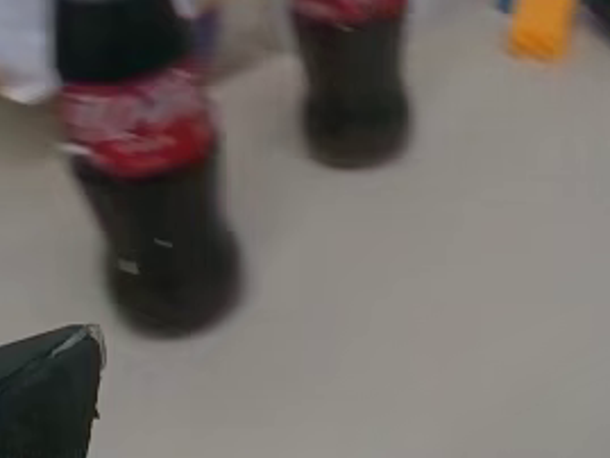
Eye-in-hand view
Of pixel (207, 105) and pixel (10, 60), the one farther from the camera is pixel (10, 60).
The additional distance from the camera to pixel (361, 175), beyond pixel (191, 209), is 10.5cm.
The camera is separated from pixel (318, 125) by 45.3cm.
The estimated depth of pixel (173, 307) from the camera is 35.5cm.
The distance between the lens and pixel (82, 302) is 38.5cm.
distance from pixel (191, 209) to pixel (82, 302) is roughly 8.3cm
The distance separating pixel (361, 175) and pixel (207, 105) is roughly 12.9cm.
